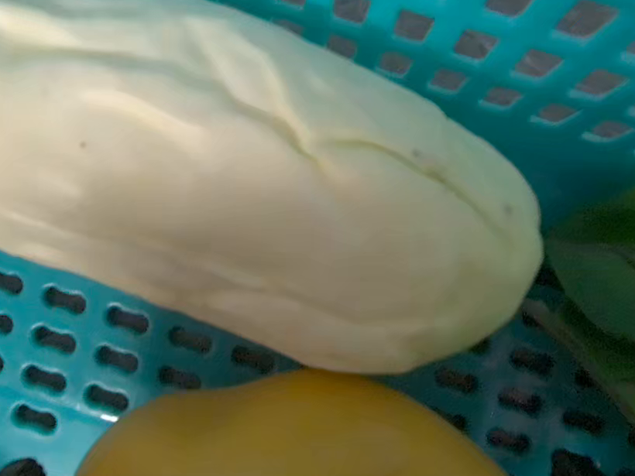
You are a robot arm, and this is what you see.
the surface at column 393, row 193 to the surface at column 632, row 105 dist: 4.8 centimetres
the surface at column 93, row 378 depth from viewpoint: 12.2 centimetres
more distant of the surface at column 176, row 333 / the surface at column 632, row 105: The surface at column 176, row 333
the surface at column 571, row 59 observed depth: 8.3 centimetres
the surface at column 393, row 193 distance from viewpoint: 7.6 centimetres
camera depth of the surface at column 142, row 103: 7.2 centimetres
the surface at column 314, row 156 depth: 7.5 centimetres
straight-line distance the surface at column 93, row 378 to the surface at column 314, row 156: 8.1 centimetres
